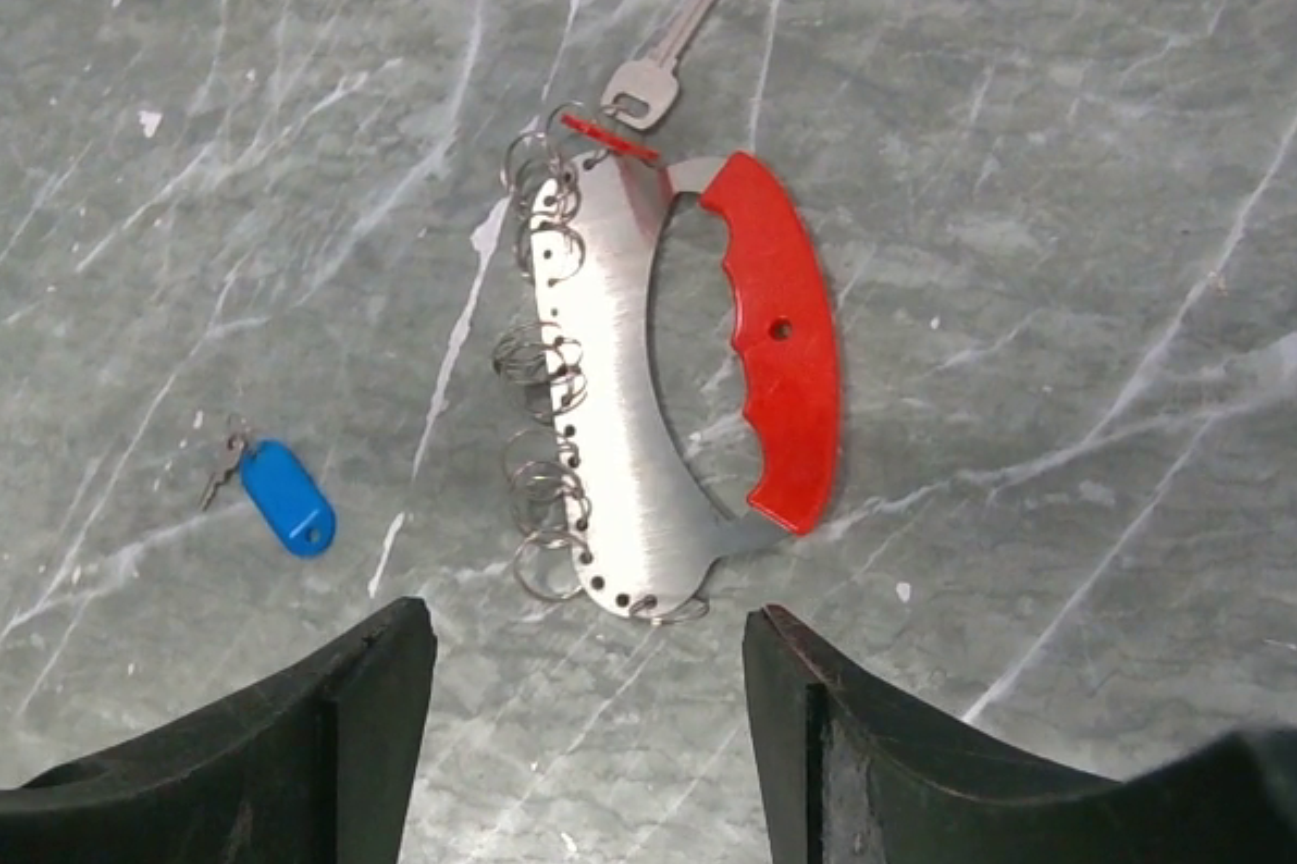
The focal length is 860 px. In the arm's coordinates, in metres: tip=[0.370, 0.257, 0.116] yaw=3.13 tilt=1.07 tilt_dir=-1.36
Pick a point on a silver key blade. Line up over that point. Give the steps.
Silver key blade: at (649, 81)
Spot straight below the gripper: (743, 621)
Offset right in the image ~ -0.027 m
Offset up in the image ~ 0.173 m
Image right, in the arm's axes = (cos(yaw), sin(yaw)) = (cos(3.13), sin(3.13)) = (-1.000, 0.012)
Image up, in the arm's axes = (-sin(yaw), cos(yaw)) = (-0.012, -1.000)
Move = offset right * image right + offset up * image up = -0.027 * (-1.000, 0.012) + 0.173 * (-0.012, -1.000) = (0.025, -0.173) m
Goal = tip + move = (0.370, 0.257) + (0.025, -0.173) = (0.395, 0.084) m
Length of the move = sqrt(0.025**2 + (-0.173)**2) = 0.175 m
Lined up before moving (within 0.02 m)? 0.175 >= 0.02, so no
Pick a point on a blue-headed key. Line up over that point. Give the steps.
Blue-headed key: at (290, 499)
Spot straight below the gripper: (743, 621)
Offset right in the image ~ -0.159 m
Offset up in the image ~ 0.042 m
Image right, in the arm's axes = (cos(yaw), sin(yaw)) = (cos(3.13), sin(3.13)) = (-1.000, 0.012)
Image up, in the arm's axes = (-sin(yaw), cos(yaw)) = (-0.012, -1.000)
Move = offset right * image right + offset up * image up = -0.159 * (-1.000, 0.012) + 0.042 * (-0.012, -1.000) = (0.158, -0.044) m
Goal = tip + move = (0.370, 0.257) + (0.158, -0.044) = (0.528, 0.213) m
Length of the move = sqrt(0.158**2 + (-0.044)**2) = 0.164 m
Lined up before moving (within 0.02 m)? 0.164 >= 0.02, so no
